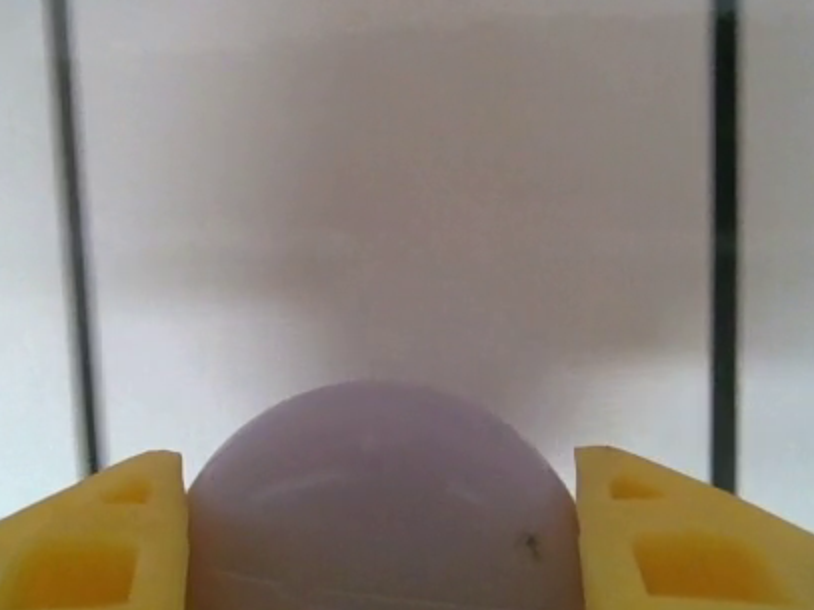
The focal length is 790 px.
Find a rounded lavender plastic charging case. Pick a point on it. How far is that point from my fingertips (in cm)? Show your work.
Where the fingertips would meet: pixel (383, 499), depth: about 9.3 cm
Rounded lavender plastic charging case: pixel (381, 535), depth: about 8.3 cm
Forward = object depth - fingertip depth = 8.3 - 9.3 = -1.0 cm
Right of the fingertips: about 0.0 cm
Down from the fingertips: about 0.0 cm
Straight-line distance = sqrt(forward^2 + right^2 + down^2) = sqrt((-1.0)^2 + 0.0^2 + 0.0^2) = 1.0 cm
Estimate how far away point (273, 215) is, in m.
0.12
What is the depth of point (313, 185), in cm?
12.1
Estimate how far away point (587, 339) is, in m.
0.12
